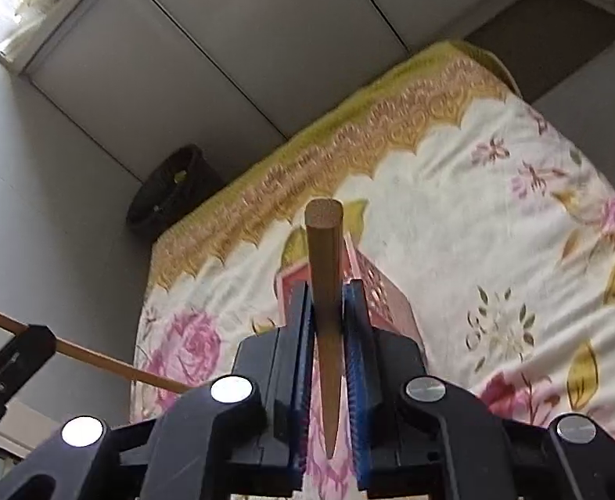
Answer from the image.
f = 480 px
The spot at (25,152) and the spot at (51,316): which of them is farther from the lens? The spot at (25,152).
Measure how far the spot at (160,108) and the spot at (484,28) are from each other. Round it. 90 cm.
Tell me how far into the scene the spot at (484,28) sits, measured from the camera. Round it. 114 cm.
